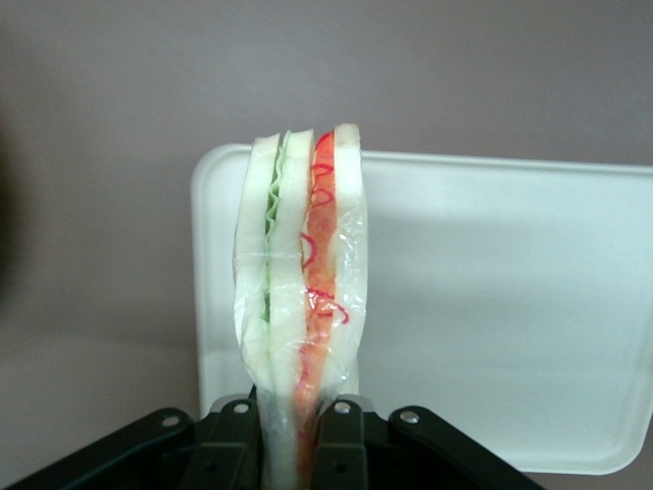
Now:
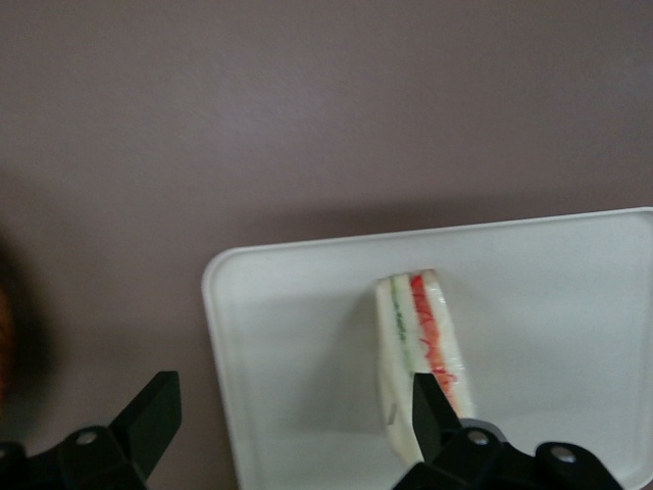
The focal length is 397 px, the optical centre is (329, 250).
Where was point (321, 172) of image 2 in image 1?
[343, 79]
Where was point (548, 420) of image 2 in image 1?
[537, 387]
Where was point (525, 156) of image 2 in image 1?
[563, 96]
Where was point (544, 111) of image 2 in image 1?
[592, 48]
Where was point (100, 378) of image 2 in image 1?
[70, 275]
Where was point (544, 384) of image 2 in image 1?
[539, 349]
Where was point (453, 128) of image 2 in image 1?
[491, 52]
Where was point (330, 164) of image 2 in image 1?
[353, 72]
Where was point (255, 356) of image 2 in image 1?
hidden
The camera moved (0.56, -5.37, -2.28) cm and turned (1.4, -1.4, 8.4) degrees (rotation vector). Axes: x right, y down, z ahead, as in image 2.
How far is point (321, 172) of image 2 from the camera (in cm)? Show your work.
Same point in image 1: (343, 79)
Lens distortion: small
Without the rotation = (343, 79) rotated by (-1.4, 1.4, -8.4) degrees = (328, 89)
Parallax in y = 89 - 172 = -83 px
Pixels from centre = 89 - 250 = -161 px
Depth = (focal length · move down - pixels from centre · move ahead) / parallax = (397 · (-5.37) - (-161) · (-2.28)) / (-83) = (-2131.89 - 367.08) / (-83) = -2498.97 / (-83) = 30.1 cm
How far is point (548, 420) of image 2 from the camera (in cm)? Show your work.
Same point in image 1: (537, 387)
Lens distortion: small
Without the rotation = (537, 387) rotated by (-1.4, 1.4, -8.4) degrees = (570, 366)
Parallax in y = 366 - 420 = -54 px
Pixels from centre = 366 - 250 = 116 px
Depth = (focal length · move down - pixels from centre · move ahead) / parallax = (397 · (-5.37) - 116 · (-2.28)) / (-54) = (-2131.89 - (-264.48)) / (-54) = -1867.41 / (-54) = 34.6 cm
